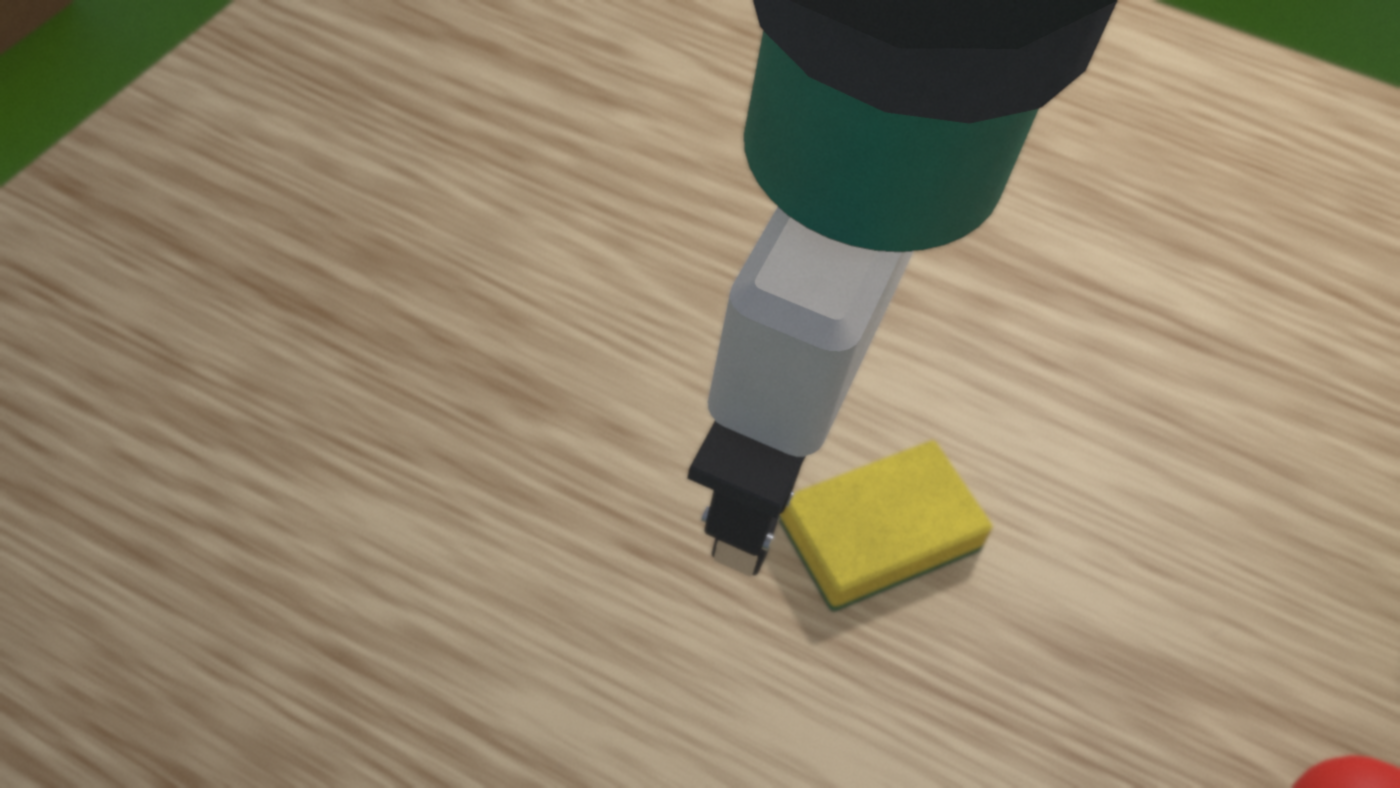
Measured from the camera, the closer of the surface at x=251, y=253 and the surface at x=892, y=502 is the surface at x=892, y=502.
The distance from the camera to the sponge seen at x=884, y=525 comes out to 65.4 cm.
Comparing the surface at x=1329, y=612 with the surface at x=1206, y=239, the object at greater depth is the surface at x=1206, y=239.
